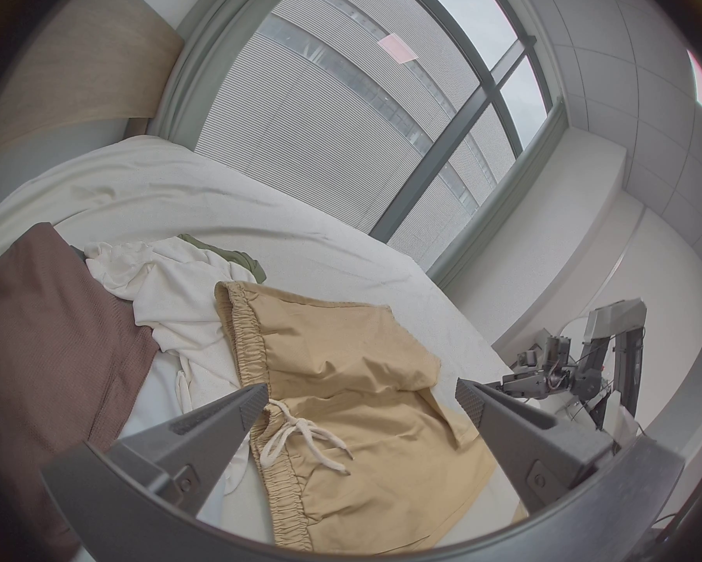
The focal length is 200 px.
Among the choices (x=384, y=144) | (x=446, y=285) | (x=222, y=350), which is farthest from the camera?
(x=446, y=285)

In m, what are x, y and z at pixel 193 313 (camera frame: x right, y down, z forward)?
(-0.167, 0.033, 0.180)

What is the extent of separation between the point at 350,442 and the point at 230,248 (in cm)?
40.2

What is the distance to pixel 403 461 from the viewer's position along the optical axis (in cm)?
22.1

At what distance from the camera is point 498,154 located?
1390mm

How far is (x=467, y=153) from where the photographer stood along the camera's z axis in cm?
129.9

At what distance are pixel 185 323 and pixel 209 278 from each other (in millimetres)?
75

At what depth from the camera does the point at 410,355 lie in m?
0.44

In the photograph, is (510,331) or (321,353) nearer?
(321,353)

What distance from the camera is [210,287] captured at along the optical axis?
0.22m

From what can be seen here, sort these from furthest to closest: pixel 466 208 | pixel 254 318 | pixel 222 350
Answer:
1. pixel 466 208
2. pixel 254 318
3. pixel 222 350

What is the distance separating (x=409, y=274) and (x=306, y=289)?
840 millimetres

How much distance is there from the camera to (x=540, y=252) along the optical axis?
1.44 metres

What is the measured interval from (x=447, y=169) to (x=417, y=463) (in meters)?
1.71

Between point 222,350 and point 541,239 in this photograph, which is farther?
point 541,239

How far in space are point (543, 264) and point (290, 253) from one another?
84.70 inches

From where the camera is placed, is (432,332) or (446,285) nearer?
(432,332)

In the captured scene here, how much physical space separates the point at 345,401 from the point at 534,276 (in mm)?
2116

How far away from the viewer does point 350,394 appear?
255mm

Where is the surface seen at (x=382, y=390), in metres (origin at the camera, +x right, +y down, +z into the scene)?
(0.048, 0.168, 0.284)

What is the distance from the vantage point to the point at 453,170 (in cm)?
135.7

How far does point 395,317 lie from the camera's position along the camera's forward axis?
58.5cm

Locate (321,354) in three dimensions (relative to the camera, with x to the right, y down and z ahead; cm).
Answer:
(-3.6, 9.0, 23.9)
